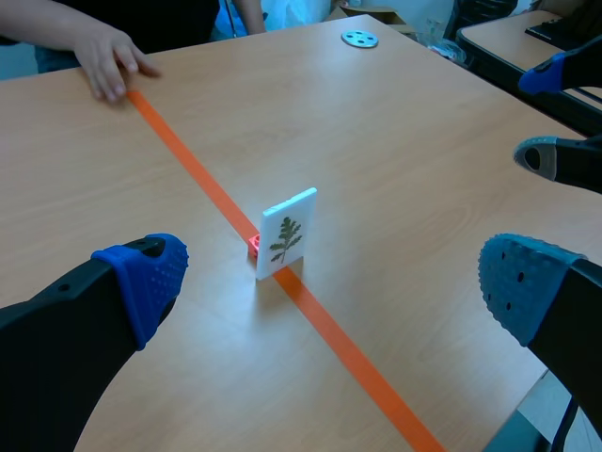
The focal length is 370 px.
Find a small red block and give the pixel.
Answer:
(252,245)

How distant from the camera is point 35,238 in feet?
1.170

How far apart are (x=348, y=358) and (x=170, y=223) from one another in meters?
0.226

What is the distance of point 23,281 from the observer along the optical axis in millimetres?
327

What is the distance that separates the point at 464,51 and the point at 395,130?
508 millimetres

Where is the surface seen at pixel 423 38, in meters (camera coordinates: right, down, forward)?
(0.744, -1.218, 2.283)

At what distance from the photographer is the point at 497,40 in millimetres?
845

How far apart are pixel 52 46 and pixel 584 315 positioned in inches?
27.50

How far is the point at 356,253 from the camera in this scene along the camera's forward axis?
0.398 m

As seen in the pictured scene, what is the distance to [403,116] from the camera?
0.590 m

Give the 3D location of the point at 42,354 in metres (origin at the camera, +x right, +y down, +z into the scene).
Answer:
(-0.046, 0.021, 0.065)

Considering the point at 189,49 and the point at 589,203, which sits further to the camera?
the point at 189,49

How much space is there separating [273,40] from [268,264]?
531 millimetres

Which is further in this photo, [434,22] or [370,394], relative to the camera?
[434,22]

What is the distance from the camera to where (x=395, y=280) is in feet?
1.255

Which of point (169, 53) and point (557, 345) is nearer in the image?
point (557, 345)

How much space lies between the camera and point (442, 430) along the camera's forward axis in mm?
294

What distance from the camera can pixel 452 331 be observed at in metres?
0.352
